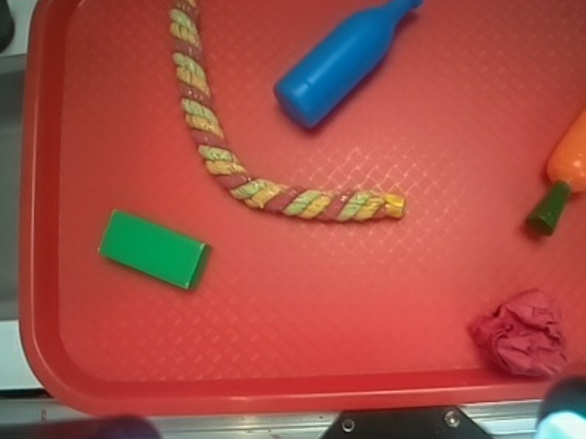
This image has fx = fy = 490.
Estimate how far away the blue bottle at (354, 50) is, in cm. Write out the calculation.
Physical size ~ 3.3 cm
Endpoints: (332, 29), (373, 69)
Size in the image = sqrt((373 - 332)**2 + (69 - 29)**2) = 57 px
Depth = focal length * physical size / size in the image = 490 * 3.3 / 57 = 28.4 cm
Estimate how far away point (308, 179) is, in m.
0.296
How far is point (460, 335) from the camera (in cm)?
29.0
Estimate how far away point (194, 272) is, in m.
0.281
